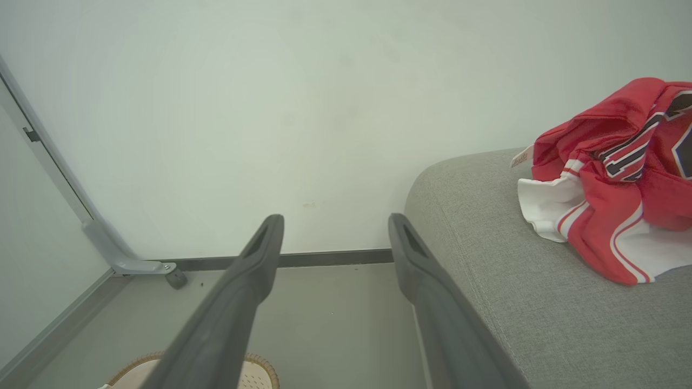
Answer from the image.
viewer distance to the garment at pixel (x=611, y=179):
214 millimetres
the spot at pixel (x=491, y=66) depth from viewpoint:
467 millimetres
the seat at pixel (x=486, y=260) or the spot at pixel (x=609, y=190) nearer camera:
the spot at pixel (x=609, y=190)
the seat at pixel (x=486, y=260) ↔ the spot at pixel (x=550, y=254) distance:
57 millimetres
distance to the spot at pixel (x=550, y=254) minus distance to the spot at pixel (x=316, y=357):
-302 millimetres
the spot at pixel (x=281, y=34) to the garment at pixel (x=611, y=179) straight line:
523 millimetres
